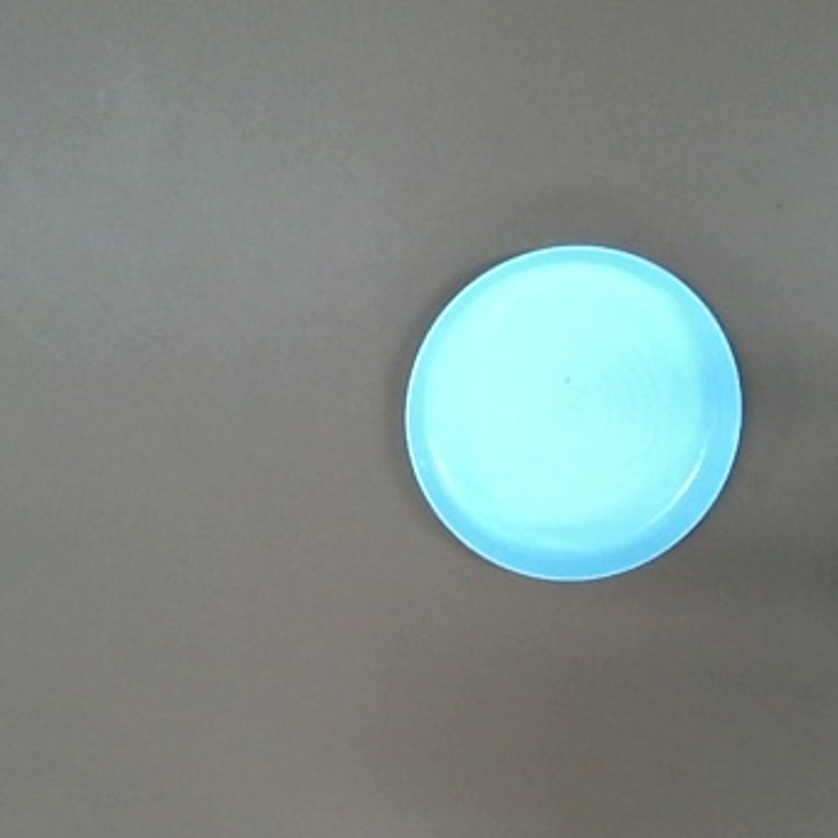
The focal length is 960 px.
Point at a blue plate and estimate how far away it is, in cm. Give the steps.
Position in the image: (577, 400)
Opposite edges: (407, 414), (740, 414)
Size in pixels = 740 − 407 = 333 px
Real size ≈ 18.4 cm
Depth = focal length × real size / size in pixels = 960 × 18.4 / 333 = 53.0 cm
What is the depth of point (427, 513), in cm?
56.5
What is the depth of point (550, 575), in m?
0.556
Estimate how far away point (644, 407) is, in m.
0.538
